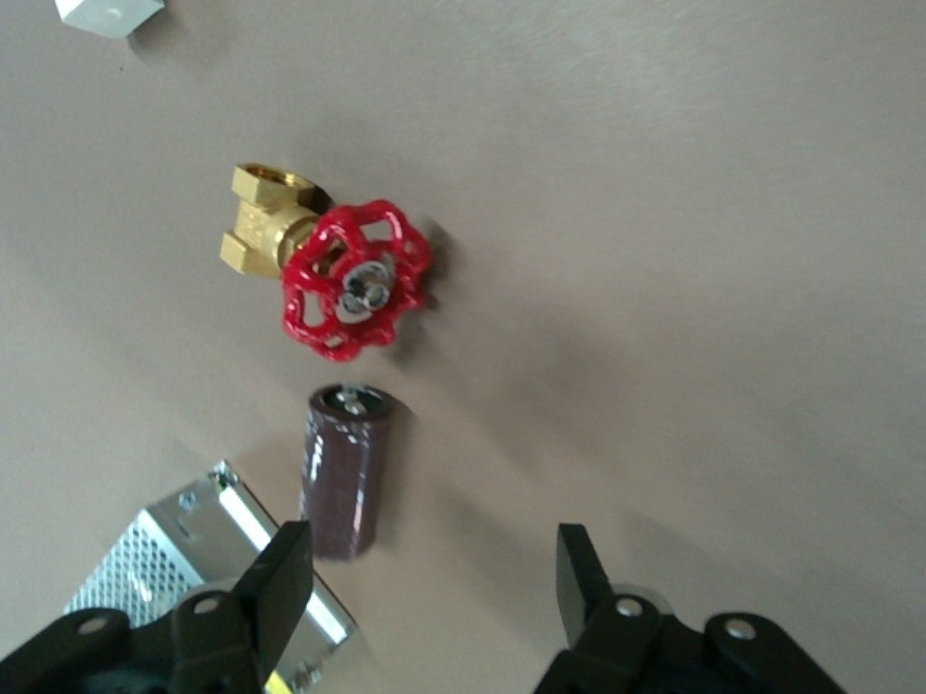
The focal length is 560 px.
Checking: how far is the dark brown electrolytic capacitor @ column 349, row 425 from my camera right now?
(A) 36.1 cm (B) 19.2 cm (C) 68.1 cm
Answer: B
The dark brown electrolytic capacitor — how much sideways and how much up or down to line up?
(A) left by 3.0 cm; up by 3.5 cm (B) right by 3.0 cm; up by 3.5 cm (C) right by 3.0 cm; down by 3.5 cm (D) left by 3.0 cm; down by 3.5 cm
Answer: A
